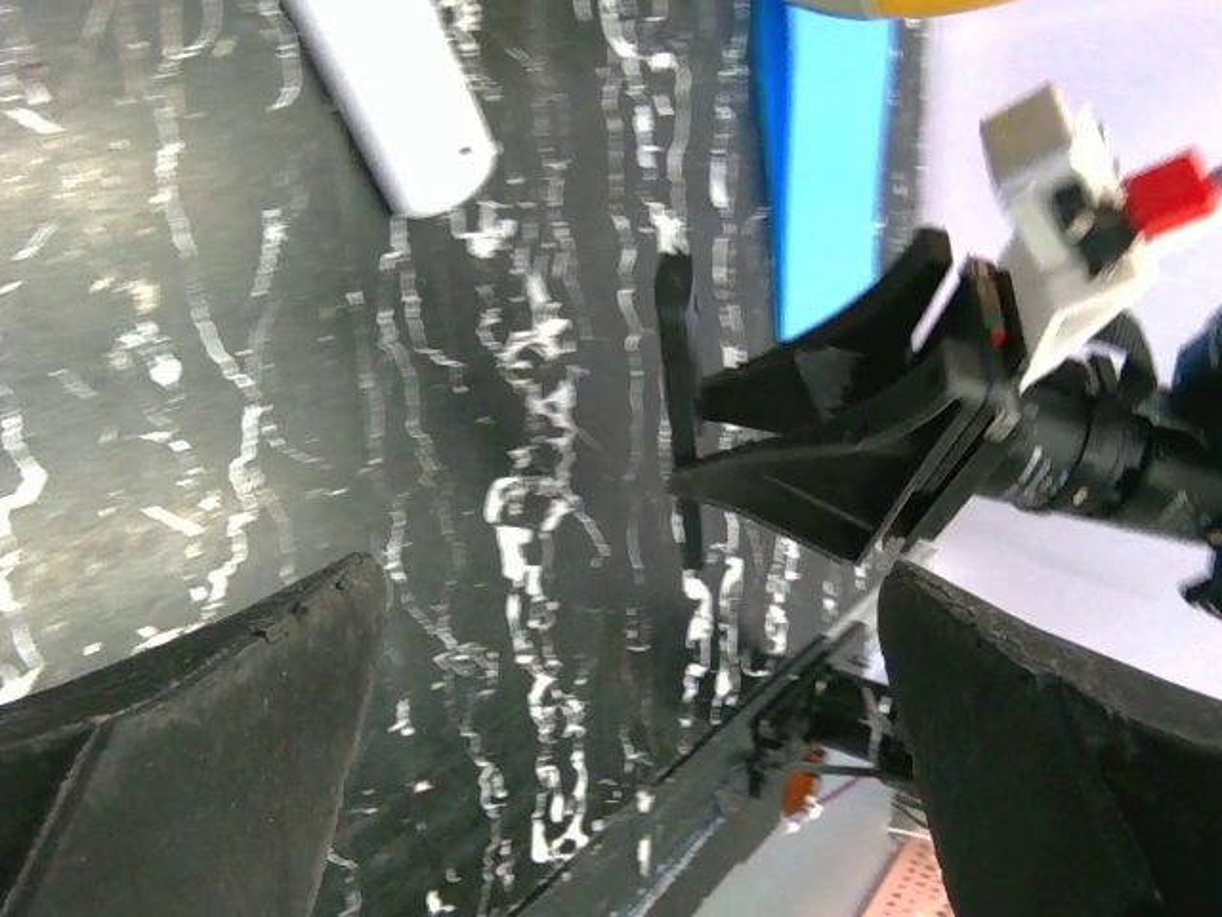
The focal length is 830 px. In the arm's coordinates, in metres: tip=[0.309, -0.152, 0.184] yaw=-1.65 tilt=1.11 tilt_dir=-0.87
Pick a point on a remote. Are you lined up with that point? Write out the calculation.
Remote: at (373, 39)
Spot straight below the gripper: (166, 460)
Gap right in the image ≈ 0.066 m
Gap up in the image ≈ 0.128 m
Image right, in the arm's axes = (cos(yaw), sin(yaw)) = (cos(-1.65), sin(-1.65)) = (-0.079, -0.997)
Image up, in the arm's axes = (-sin(yaw), cos(yaw)) = (0.997, -0.079)
Move = gap right × image right + gap up × image up = 0.066 × (-0.079, -0.997) + 0.128 × (0.997, -0.079) = (0.122, -0.076) m
Target = tip + move = (0.309, -0.152) + (0.122, -0.076) = (0.431, -0.228) m
Distance to move = √(0.122² + (-0.076)²) = 0.144 m
Lined up (within 0.02 m)? 0.144 ≥ 0.02, so no
